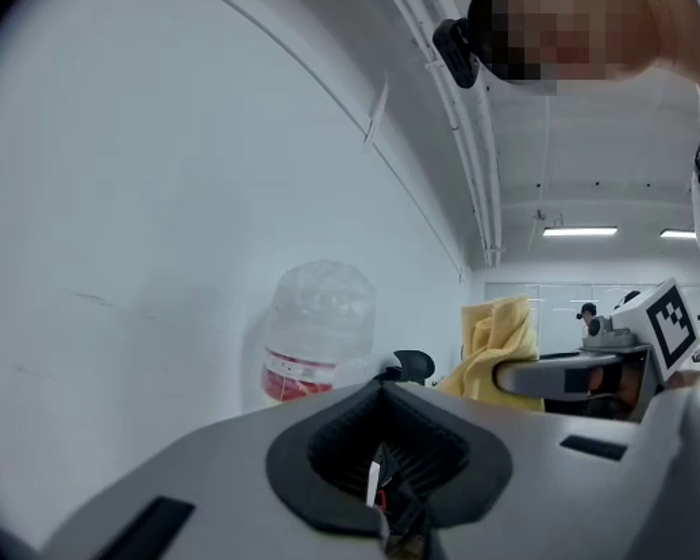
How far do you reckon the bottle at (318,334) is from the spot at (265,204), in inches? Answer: Around 14.8 inches, point to point.
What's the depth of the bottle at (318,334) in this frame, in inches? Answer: Estimated at 14.1 inches.
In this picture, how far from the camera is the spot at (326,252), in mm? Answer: About 683 millimetres.
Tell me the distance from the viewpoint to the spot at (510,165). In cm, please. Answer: 197.7 centimetres.
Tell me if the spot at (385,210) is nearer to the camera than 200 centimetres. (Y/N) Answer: Y
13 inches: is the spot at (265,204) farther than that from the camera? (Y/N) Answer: Y
